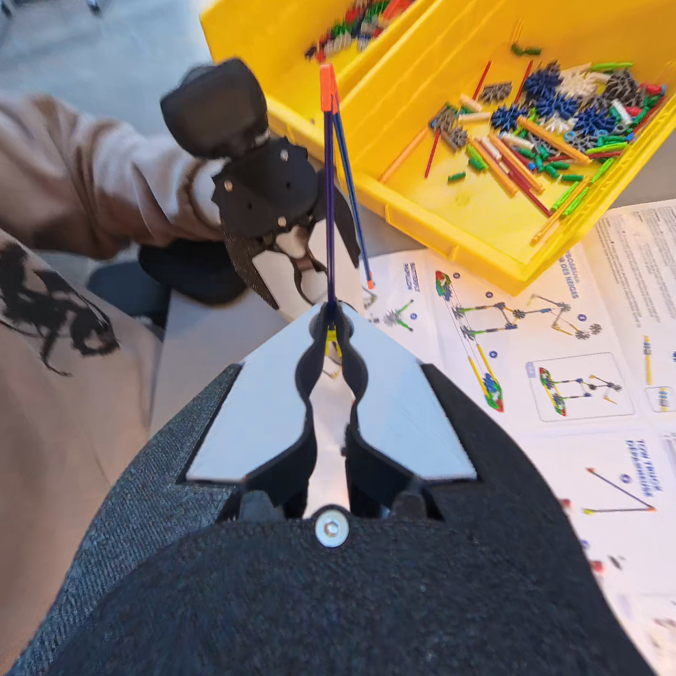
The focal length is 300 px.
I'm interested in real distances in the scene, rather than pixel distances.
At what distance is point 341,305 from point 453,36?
1.126 ft

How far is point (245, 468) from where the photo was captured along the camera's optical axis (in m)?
0.065

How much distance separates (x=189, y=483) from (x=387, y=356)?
0.064 metres

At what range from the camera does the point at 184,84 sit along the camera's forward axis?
122 mm

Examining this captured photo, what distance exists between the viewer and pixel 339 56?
0.406 metres

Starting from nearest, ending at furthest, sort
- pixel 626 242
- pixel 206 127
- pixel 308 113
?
pixel 206 127
pixel 626 242
pixel 308 113

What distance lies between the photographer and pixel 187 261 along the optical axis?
1.147ft

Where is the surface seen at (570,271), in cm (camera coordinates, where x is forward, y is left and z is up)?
(27.7, -21.5, 6.2)

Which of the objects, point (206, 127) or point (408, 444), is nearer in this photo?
point (408, 444)

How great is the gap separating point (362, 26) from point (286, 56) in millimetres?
109

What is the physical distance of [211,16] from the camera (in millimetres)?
329

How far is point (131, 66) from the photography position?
168.1 centimetres

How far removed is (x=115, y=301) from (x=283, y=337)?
48.2cm

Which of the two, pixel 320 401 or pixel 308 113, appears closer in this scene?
pixel 320 401

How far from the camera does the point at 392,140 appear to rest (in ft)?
1.045

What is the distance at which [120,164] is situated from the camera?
31.3 centimetres

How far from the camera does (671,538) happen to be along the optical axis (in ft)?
0.704

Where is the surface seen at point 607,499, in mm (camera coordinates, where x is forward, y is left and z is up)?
(228, -203, -122)

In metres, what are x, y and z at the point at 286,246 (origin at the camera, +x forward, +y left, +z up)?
(0.241, 0.042, 0.074)

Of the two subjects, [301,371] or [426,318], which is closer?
[301,371]

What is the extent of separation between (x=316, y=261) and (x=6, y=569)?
0.319 metres

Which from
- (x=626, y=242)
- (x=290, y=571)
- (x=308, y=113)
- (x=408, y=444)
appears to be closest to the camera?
(x=290, y=571)

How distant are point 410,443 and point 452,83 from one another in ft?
1.388
